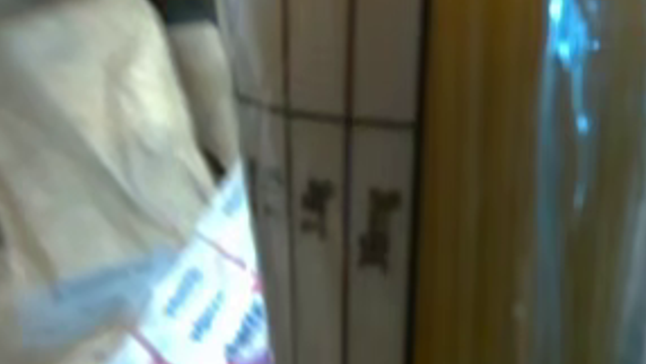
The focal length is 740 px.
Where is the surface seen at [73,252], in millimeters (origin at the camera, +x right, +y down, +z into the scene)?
(-115, 33, 374)

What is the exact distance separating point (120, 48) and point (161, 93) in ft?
0.103

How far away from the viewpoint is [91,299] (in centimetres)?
37.0

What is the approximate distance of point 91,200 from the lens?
38.4cm

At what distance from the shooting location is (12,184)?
380 millimetres

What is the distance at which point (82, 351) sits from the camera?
367 mm

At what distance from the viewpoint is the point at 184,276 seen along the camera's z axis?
0.366 meters

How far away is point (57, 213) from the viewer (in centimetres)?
37.8

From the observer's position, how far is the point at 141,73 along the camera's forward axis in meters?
0.415

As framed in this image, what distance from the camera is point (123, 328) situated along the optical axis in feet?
1.215

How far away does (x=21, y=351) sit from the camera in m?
0.365

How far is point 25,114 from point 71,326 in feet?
0.352

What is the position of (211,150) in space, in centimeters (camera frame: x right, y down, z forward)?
(-6.1, -1.8, 43.1)

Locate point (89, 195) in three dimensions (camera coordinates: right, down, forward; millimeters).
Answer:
(-112, 6, 385)
